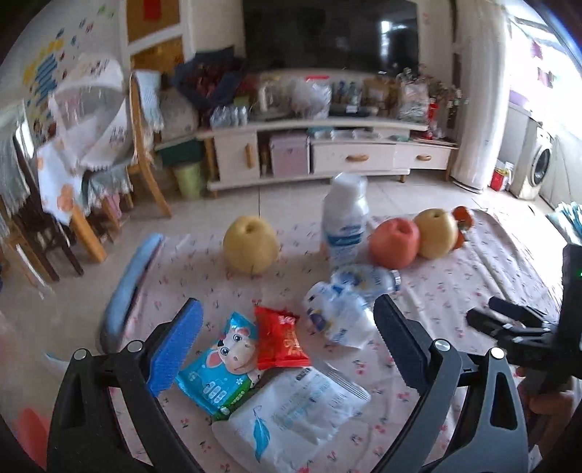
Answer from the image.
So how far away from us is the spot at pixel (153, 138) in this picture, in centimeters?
113.9 centimeters.
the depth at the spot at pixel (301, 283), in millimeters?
304 millimeters.
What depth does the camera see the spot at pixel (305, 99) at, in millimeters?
1036 millimeters.
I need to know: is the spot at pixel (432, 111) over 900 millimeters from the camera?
Yes.
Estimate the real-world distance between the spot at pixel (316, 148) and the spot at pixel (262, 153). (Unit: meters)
0.312 meters.
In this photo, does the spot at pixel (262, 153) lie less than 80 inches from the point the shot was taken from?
Yes.
